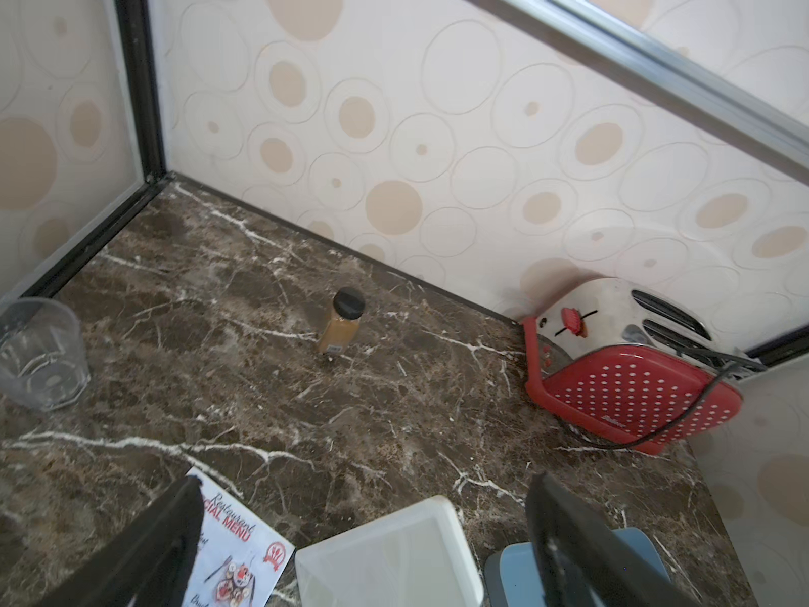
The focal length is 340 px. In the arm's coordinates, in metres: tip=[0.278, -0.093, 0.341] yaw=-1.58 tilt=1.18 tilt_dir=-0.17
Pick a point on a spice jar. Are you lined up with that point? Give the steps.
Spice jar: pixel (347, 302)
Going straight down, the gripper lands at: (237, 568)
Error right in the picture ≈ 0.071 m
Error up in the picture ≈ 0.261 m
Picture right, in the arm's axes = (cos(yaw), sin(yaw)) = (cos(-1.58), sin(-1.58)) = (-0.009, -1.000)
Picture up, in the arm's axes = (-sin(yaw), cos(yaw)) = (1.000, -0.009)
Move = error right × picture right + error up × picture up = 0.071 × (-0.009, -1.000) + 0.261 × (1.000, -0.009) = (0.260, -0.073) m
Goal = tip + move = (0.278, -0.093) + (0.260, -0.073) = (0.538, -0.166) m
Distance to move = √(0.260² + (-0.073)²) = 0.270 m
Lined up (within 0.02 m)? 0.270 ≥ 0.02, so no
